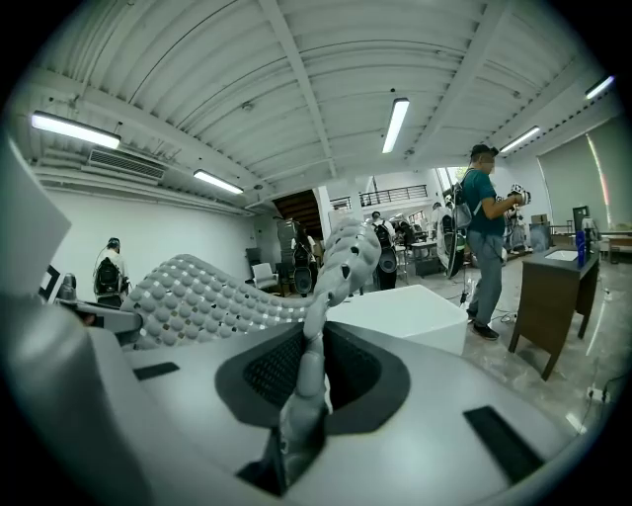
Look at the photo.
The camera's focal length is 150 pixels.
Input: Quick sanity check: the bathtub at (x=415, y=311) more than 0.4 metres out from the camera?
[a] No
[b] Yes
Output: b
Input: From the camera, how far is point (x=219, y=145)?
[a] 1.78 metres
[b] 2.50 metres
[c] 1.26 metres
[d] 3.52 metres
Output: a
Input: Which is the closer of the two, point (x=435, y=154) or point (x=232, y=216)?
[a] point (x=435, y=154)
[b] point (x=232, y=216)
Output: a
